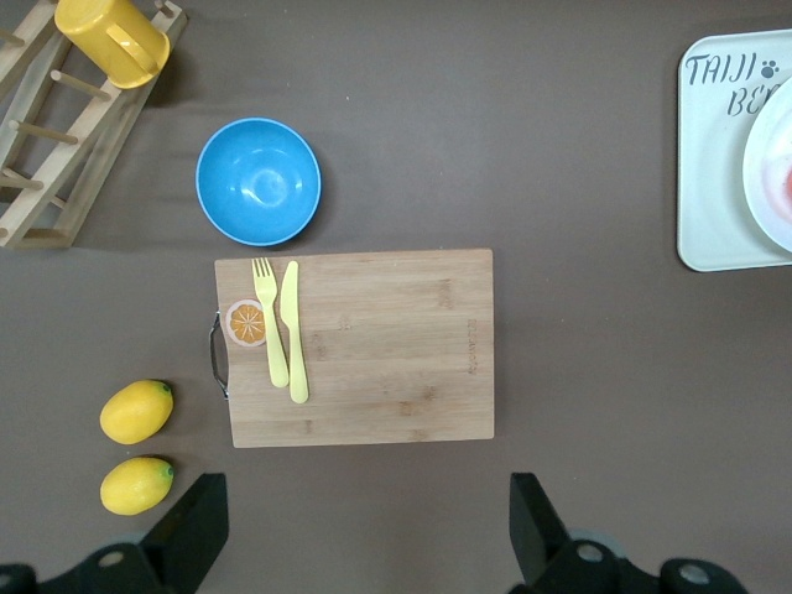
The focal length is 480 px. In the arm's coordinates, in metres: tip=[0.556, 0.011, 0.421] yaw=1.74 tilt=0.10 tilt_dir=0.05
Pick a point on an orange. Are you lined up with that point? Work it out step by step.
Orange: pixel (243, 316)
Spot straight below the gripper: (395, 290)
Error right in the picture: about -0.182 m
Error up in the picture: about -0.026 m
Picture right, in the arm's axes = (cos(yaw), sin(yaw)) = (cos(1.74), sin(1.74)) = (-0.168, 0.986)
Picture up, in the arm's axes = (-sin(yaw), cos(yaw)) = (-0.986, -0.168)
Move = error right * picture right + error up * picture up = -0.182 * (-0.168, 0.986) + (-0.026) * (-0.986, -0.168) = (0.056, -0.175) m
Target = tip + move = (0.556, 0.011) + (0.056, -0.175) = (0.612, -0.164) m
Distance to move = sqrt(0.056^2 + (-0.175)^2) = 0.184 m
Lined up (within 0.02 m)? 0.184 >= 0.02, so no
